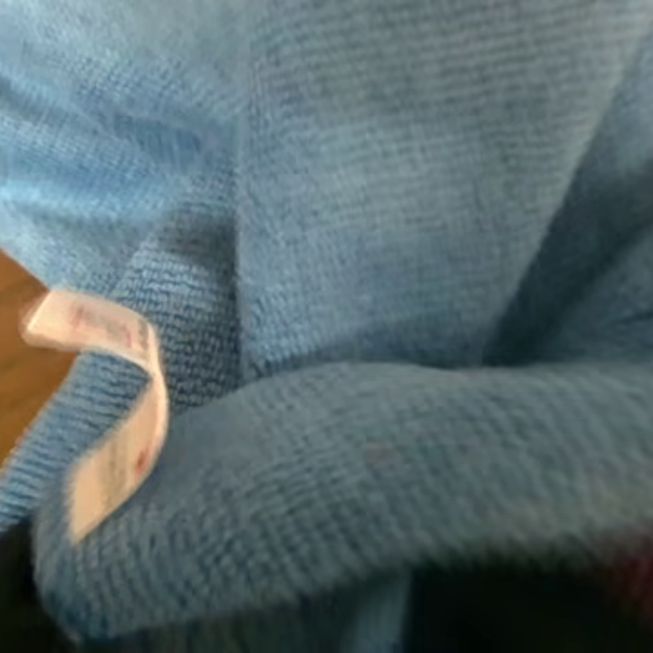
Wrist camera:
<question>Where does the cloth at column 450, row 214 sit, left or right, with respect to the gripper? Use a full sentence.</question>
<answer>Relative to the end effector, the cloth at column 450, row 214 falls on the right.</answer>
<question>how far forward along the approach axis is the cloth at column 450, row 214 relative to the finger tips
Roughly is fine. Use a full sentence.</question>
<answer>Depth-wise, along the approach, the cloth at column 450, row 214 lies in front of the fingers by 10 millimeters.</answer>
